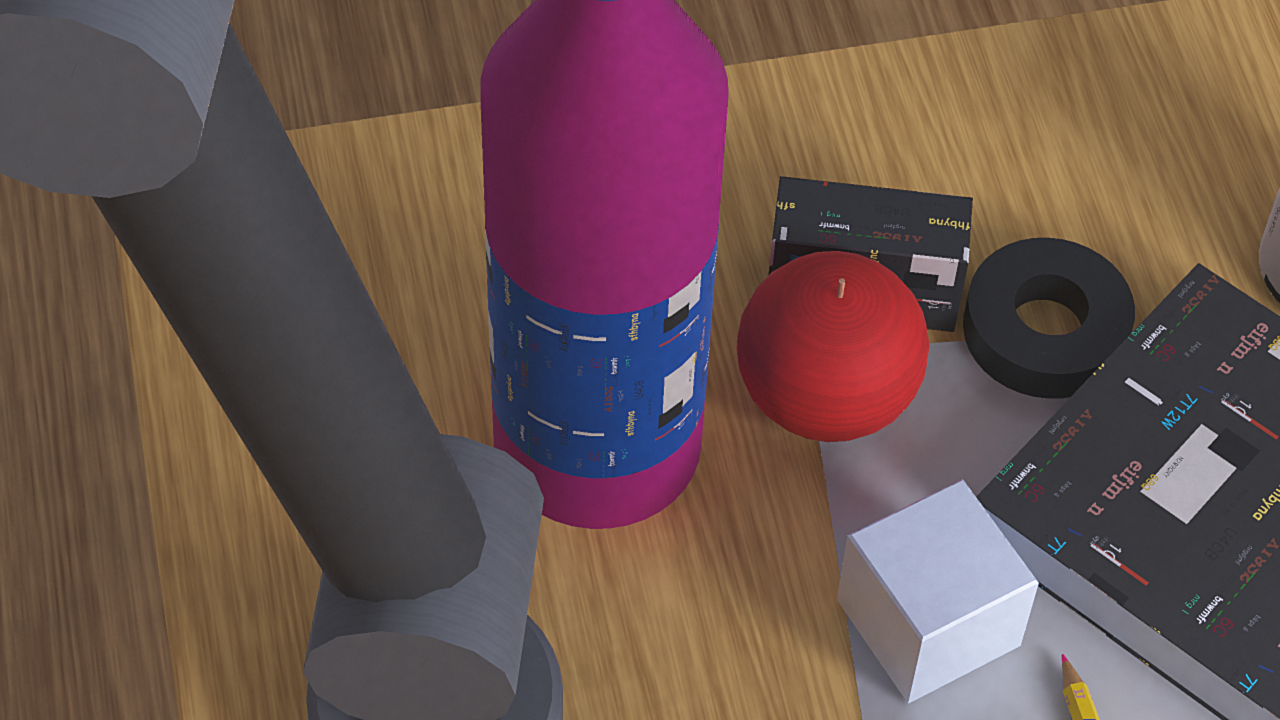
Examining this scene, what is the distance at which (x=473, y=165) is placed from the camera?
1259 millimetres

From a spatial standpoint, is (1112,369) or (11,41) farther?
(1112,369)

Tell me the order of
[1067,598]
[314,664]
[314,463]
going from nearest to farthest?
[314,463], [314,664], [1067,598]

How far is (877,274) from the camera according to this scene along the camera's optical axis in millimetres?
1144

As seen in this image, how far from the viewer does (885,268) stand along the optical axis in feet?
3.790

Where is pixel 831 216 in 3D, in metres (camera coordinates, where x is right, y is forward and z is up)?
(0.081, 1.182, 0.061)

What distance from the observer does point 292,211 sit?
0.814 meters

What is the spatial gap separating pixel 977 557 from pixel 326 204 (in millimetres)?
346

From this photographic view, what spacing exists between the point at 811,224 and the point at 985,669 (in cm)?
20.2

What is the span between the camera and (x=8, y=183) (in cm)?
224.2

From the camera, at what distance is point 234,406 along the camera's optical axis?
2.857ft

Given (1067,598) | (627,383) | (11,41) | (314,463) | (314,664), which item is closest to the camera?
(11,41)

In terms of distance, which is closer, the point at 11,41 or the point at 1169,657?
the point at 11,41

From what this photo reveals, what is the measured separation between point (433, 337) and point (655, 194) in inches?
10.11

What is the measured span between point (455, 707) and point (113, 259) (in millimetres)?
1274

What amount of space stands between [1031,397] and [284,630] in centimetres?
33.2

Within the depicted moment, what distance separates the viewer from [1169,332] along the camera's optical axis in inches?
46.51

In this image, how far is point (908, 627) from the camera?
1074 mm

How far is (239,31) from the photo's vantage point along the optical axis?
7.665 feet

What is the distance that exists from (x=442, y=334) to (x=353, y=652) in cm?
26.6

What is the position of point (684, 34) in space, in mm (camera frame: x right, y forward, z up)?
(15, 960, 112)

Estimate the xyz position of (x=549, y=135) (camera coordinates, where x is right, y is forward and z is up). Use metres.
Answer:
(-0.031, 0.958, 0.077)

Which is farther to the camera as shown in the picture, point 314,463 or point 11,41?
point 314,463
